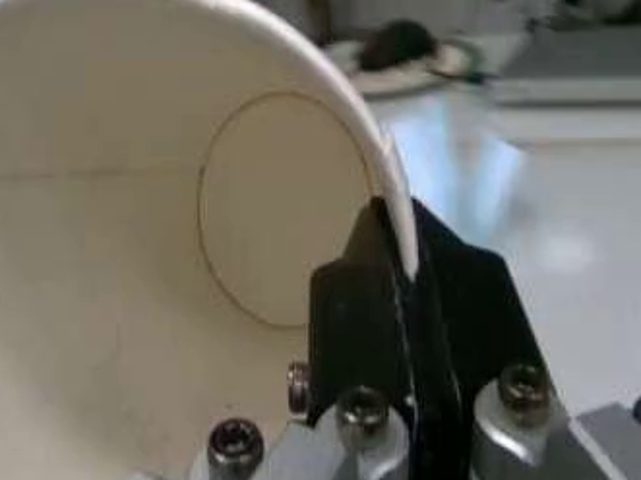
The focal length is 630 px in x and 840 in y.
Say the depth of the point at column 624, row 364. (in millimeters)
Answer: Estimated at 279 mm.
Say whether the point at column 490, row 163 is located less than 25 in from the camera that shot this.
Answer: Yes.
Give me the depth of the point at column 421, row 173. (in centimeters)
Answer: Depth: 39.4 cm.
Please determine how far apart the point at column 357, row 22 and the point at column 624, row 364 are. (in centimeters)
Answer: Just about 249.5 cm.
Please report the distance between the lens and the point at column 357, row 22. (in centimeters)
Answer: 266.3 cm from the camera.
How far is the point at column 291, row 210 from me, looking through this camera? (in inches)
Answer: The camera is 7.7 in from the point at column 291, row 210.
